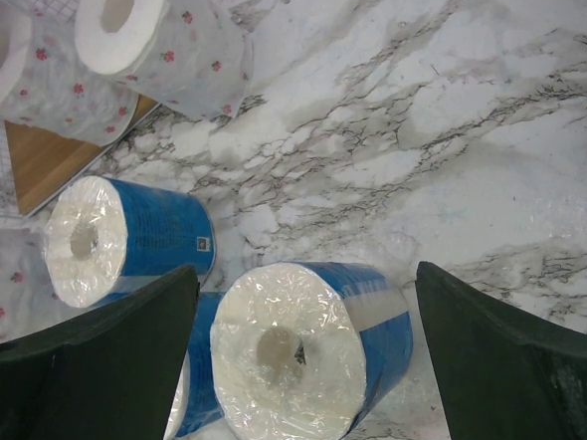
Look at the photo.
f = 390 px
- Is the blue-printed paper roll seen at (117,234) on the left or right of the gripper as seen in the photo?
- From what I can see, left.
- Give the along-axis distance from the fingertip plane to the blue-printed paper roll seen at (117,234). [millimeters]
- Estimated 107 millimetres.
